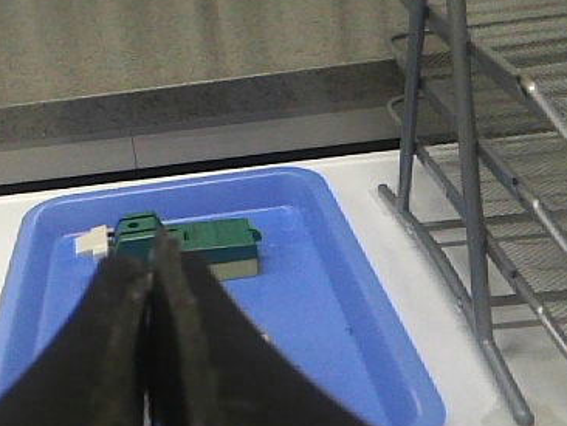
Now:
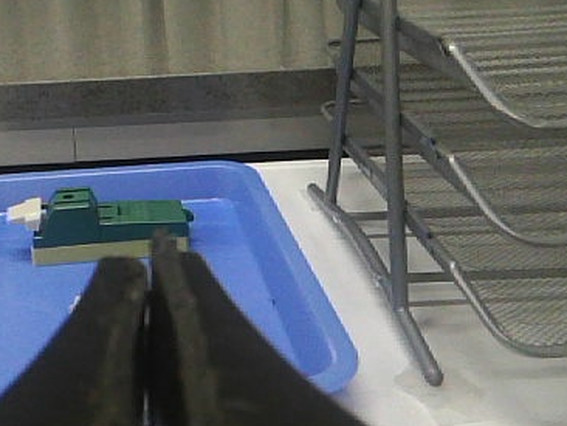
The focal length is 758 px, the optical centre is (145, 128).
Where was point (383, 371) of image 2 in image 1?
[468, 410]
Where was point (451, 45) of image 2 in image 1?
[531, 86]
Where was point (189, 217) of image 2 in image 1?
[257, 237]
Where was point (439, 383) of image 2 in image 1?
[530, 425]
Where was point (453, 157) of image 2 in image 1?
[537, 201]
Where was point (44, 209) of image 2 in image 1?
[110, 238]
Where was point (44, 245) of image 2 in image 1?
hidden
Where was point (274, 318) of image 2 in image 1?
[352, 350]
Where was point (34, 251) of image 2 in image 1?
hidden
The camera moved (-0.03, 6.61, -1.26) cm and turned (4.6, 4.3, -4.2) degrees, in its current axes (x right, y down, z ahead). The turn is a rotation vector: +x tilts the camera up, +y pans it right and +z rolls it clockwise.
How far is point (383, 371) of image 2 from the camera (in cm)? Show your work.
Match in image 1: (468, 410)
Lens distortion: small
Corrected for the turn = (468, 410) rotated by (-4.6, -4.3, 4.2) degrees = (389, 494)
Shift in y = 494 - 371 = 123 px
Pixels from centre = 494 - 128 = 366 px
Depth = (focal length * move down - pixels from centre * move ahead) / shift = (758 * 6.61 - 366 * (-1.26)) / 123 = (5010.38 - (-461.16)) / 123 = 5471.54 / 123 = 44.5 cm
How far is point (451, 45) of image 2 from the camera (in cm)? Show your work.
Match in image 1: (531, 86)
Lens distortion: small
Corrected for the turn = (531, 86) rotated by (-4.6, -4.3, 4.2) degrees = (462, 173)
Shift in y = 173 - 45 = 128 px
Pixels from centre = 173 - 128 = 45 px
Depth = (focal length * move down - pixels from centre * move ahead) / shift = (758 * 6.61 - 45 * (-1.26)) / 128 = (5010.38 - (-56.7)) / 128 = 5067.08 / 128 = 39.6 cm
